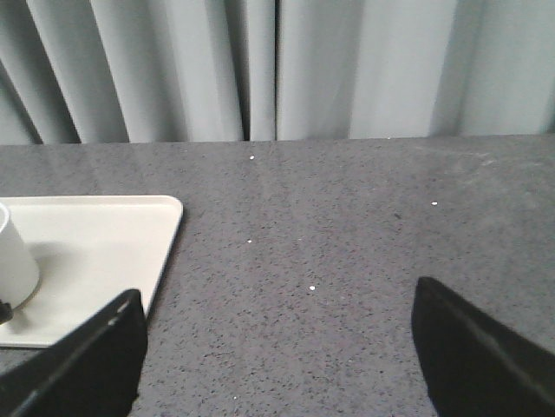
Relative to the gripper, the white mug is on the left.
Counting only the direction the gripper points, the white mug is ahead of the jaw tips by 27 centimeters.
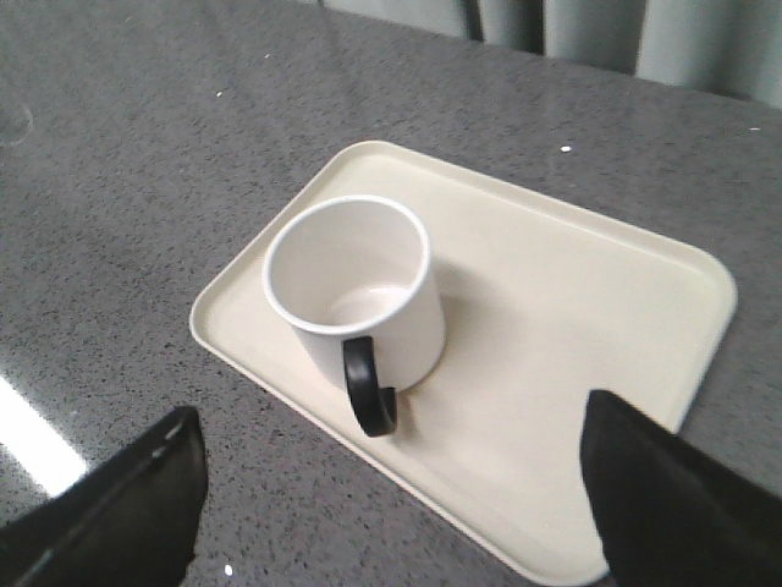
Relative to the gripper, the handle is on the left.
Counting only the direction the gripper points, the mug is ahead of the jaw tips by 28 centimeters.
